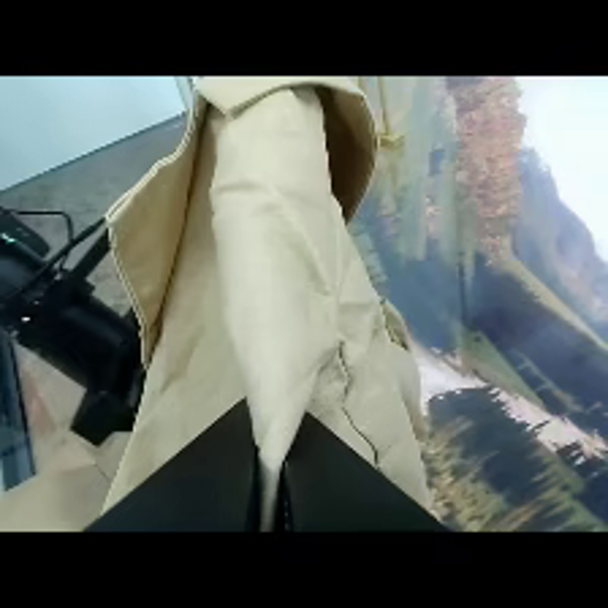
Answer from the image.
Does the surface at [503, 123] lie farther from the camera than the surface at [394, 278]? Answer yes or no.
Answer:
Yes
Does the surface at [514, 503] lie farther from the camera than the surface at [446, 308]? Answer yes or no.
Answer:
No
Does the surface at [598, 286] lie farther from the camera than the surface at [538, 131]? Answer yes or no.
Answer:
No
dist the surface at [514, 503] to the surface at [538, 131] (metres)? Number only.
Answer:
0.526
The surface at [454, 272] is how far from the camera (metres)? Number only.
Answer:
0.657
